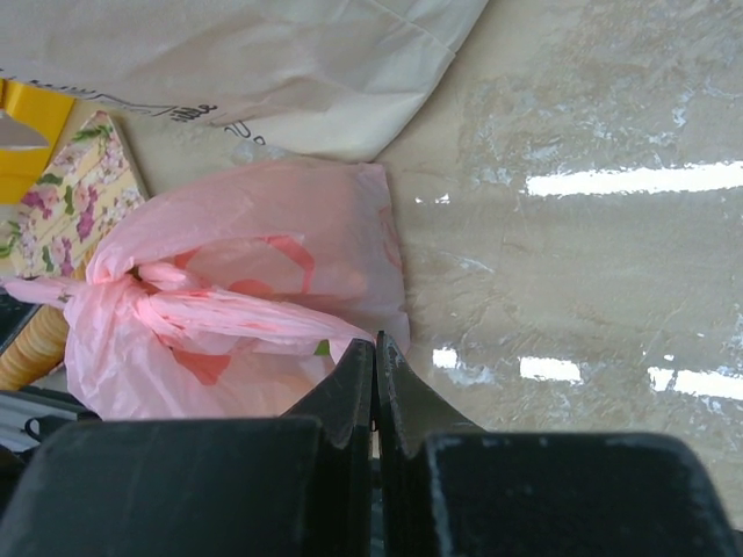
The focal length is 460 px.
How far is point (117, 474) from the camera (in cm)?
3.1
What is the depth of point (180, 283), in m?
0.220
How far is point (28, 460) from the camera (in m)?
0.468
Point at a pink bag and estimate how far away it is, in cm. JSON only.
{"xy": [204, 306], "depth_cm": 20.5}
